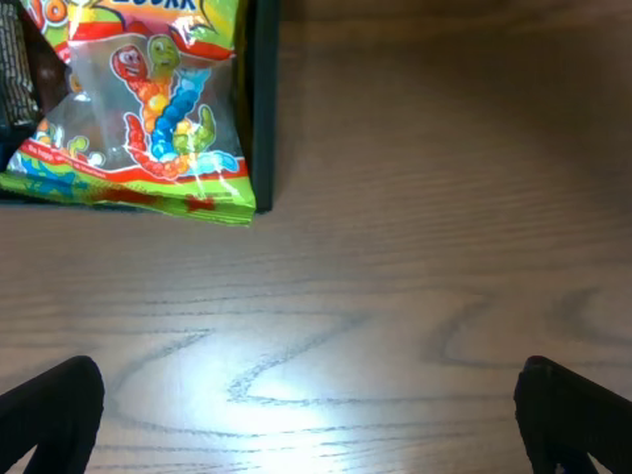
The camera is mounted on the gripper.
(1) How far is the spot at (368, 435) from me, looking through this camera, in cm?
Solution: approximately 30 cm
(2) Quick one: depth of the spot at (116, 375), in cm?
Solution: approximately 30 cm
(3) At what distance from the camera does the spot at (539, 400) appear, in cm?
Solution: approximately 9 cm
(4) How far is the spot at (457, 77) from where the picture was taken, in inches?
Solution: approximately 11 in
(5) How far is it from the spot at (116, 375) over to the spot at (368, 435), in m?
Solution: approximately 0.18 m
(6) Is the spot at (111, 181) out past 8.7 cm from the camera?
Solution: yes
